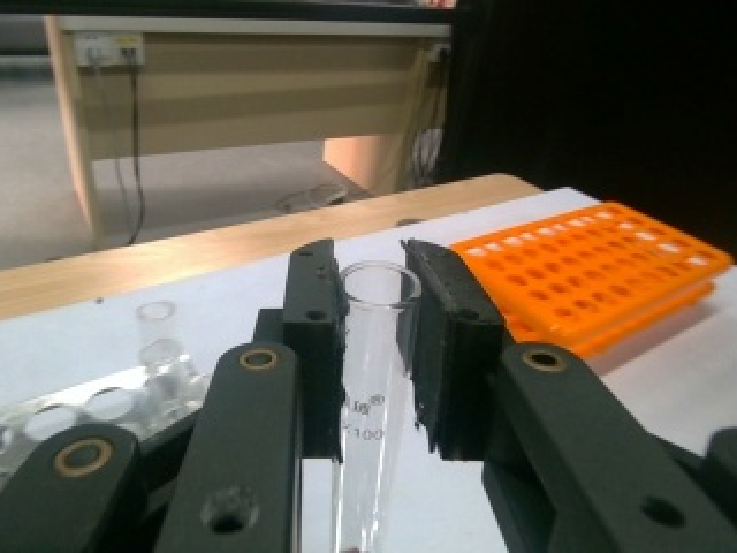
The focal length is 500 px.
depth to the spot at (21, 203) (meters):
1.78
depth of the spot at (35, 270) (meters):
0.42
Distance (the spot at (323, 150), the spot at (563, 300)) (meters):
2.29
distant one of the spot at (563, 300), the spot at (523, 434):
spot at (563, 300)
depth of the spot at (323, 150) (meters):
2.54
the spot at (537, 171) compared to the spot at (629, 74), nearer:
spot at (629, 74)
